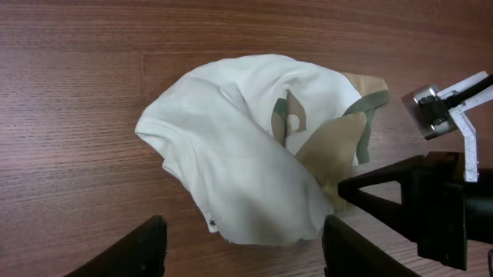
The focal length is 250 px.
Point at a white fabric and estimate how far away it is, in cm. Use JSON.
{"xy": [204, 124], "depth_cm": 21.0}
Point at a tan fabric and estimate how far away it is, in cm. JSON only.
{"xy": [326, 153], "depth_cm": 25.9}
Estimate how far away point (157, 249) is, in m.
0.085
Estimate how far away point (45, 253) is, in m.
0.203
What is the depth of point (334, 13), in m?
0.300
